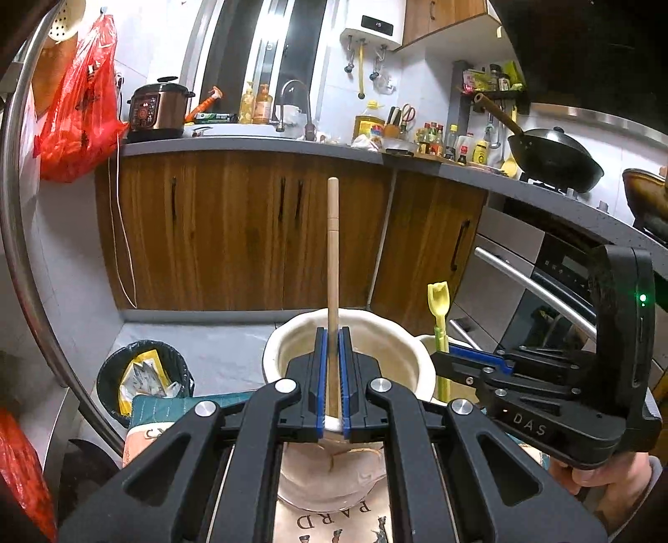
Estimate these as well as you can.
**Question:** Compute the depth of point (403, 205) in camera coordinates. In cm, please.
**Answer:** That's 91.9 cm.

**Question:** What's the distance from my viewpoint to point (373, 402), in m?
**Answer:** About 0.076 m from the camera.

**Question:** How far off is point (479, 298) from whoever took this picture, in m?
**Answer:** Point (479, 298) sits about 0.583 m away.

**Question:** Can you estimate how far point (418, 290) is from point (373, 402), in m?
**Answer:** Looks like 0.819 m.

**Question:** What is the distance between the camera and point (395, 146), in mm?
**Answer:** Roughly 1099 mm from the viewpoint.

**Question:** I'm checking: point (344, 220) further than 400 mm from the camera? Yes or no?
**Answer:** yes

